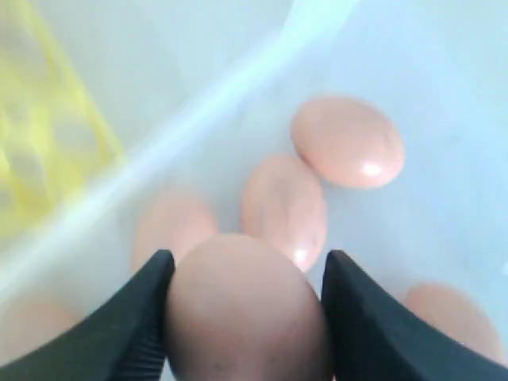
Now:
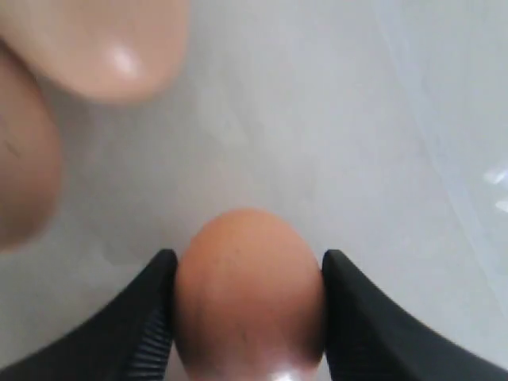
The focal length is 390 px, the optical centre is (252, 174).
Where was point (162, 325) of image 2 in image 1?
on the gripper
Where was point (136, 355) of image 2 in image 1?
on the gripper
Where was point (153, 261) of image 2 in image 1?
on the gripper
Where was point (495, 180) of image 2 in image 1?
out of view
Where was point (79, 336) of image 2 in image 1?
on the gripper
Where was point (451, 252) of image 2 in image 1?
out of view
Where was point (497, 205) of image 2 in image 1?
out of view
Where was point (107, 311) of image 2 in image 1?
on the gripper
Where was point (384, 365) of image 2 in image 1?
on the gripper
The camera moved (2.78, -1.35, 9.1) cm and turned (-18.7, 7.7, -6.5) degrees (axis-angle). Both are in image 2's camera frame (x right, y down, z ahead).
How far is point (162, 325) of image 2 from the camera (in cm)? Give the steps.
In image 1: it moves with the camera, so can't triangulate
Depth by eye ≈ 9.9 cm
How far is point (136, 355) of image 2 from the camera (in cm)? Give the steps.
In image 1: it moves with the camera, so can't triangulate
Depth by eye ≈ 7.8 cm
